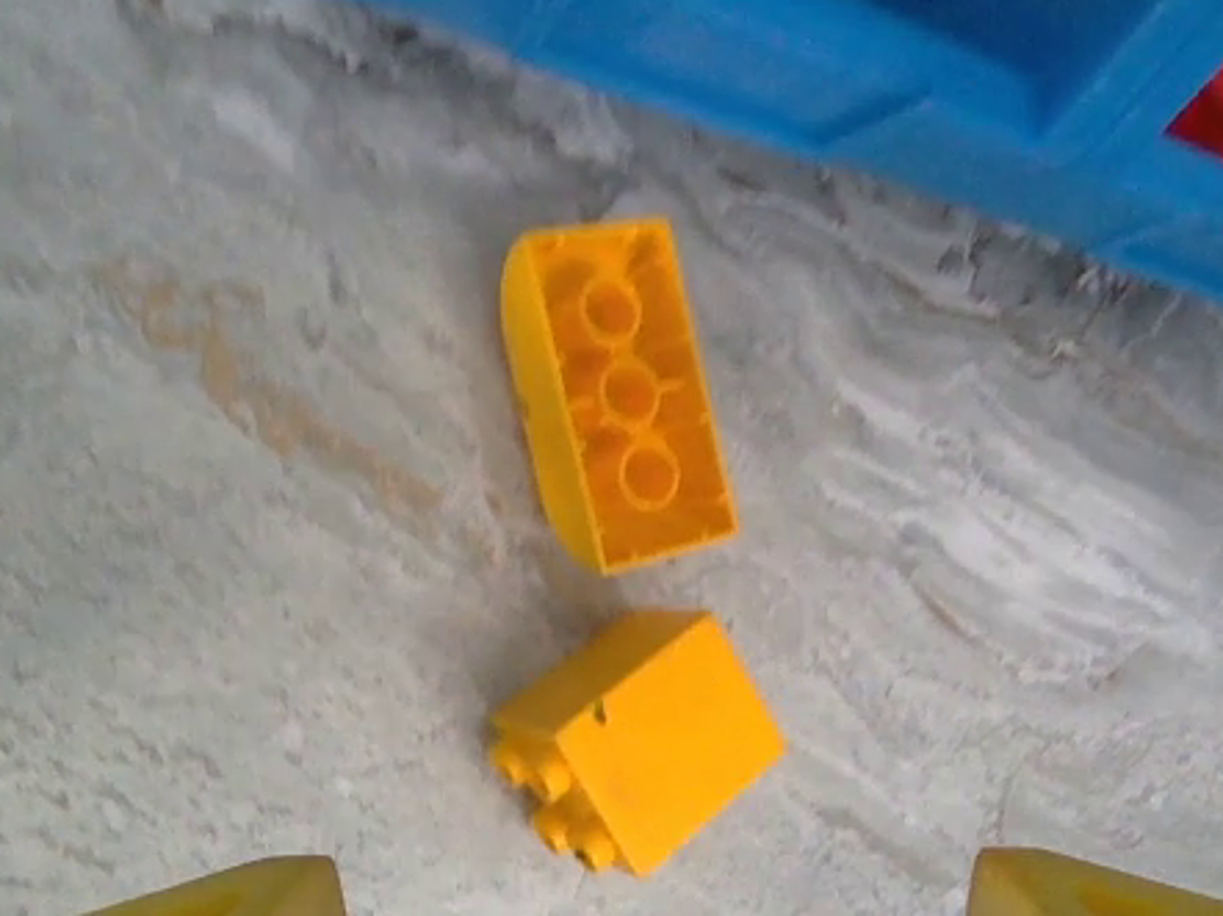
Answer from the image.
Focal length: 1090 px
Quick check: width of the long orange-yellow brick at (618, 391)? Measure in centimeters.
~3.6 cm
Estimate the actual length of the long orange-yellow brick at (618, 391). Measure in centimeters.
~6.4 cm
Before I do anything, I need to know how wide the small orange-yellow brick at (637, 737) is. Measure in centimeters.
~5.0 cm
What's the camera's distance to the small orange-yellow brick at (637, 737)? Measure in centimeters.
~19.2 cm
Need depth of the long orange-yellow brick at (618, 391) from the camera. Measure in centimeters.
~21.1 cm
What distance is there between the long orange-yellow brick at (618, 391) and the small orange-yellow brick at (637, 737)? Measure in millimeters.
~66 mm
